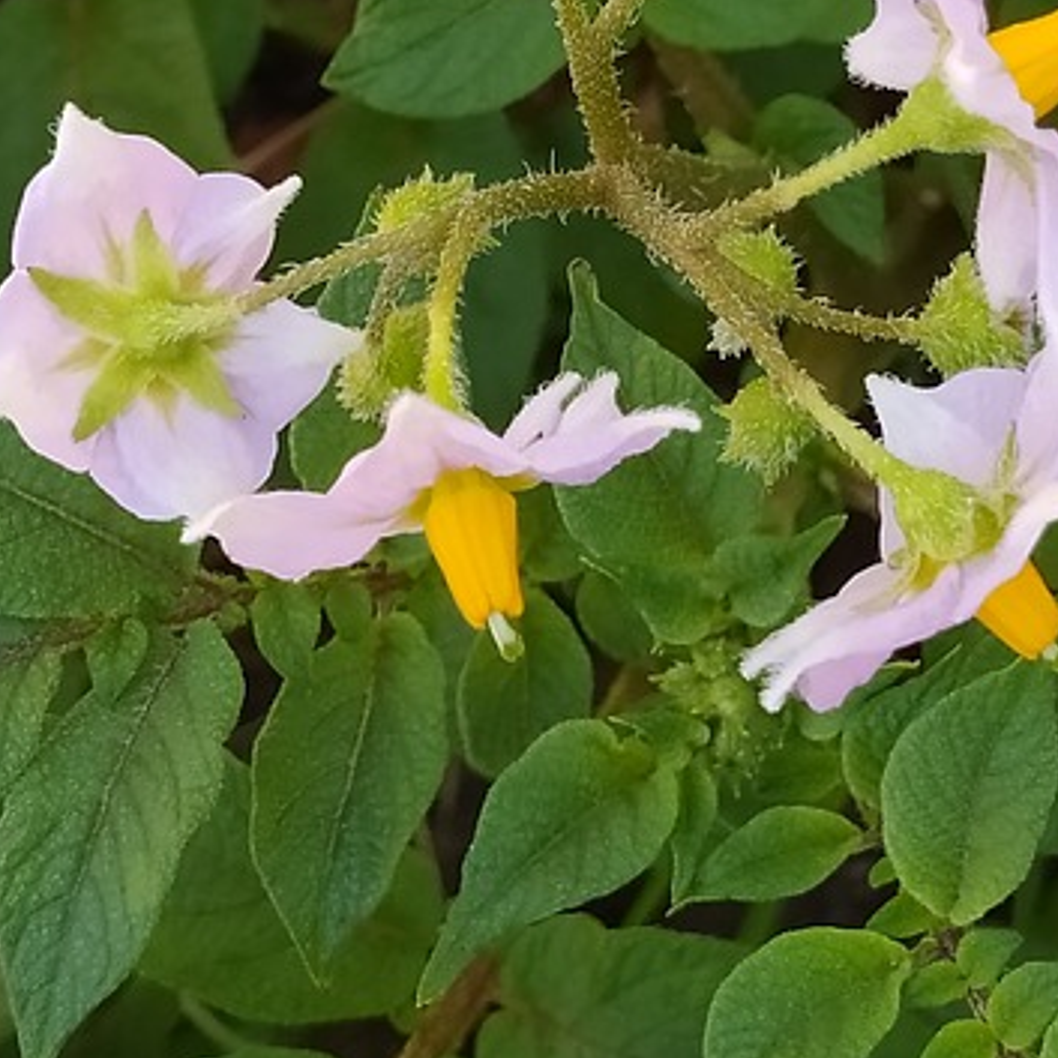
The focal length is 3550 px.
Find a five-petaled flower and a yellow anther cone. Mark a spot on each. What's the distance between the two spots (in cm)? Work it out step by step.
Five-petaled flower: pixel (448, 493), depth ≈ 20.6 cm
Yellow anther cone: pixel (475, 543), depth ≈ 20.6 cm
Gap across the image ≈ 0.3 cm
Depth gap = 20.6 − 20.6 = 0.0 cm
Distance = √(gap across the image² + depth gap²) = √(0.3² + 0.0²) = 0.3 cm
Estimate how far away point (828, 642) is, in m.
0.202
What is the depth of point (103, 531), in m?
0.241
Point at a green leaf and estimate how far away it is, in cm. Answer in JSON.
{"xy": [106, 834], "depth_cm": 23.2}
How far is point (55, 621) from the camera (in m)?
0.242
